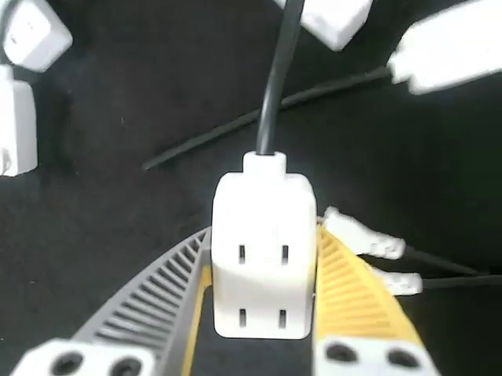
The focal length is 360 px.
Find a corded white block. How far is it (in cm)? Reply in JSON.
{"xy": [263, 205], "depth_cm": 11.0}
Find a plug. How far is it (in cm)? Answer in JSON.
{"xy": [37, 38], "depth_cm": 17.9}
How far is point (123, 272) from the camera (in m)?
0.199
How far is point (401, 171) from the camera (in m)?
0.174
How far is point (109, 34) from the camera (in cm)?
19.3
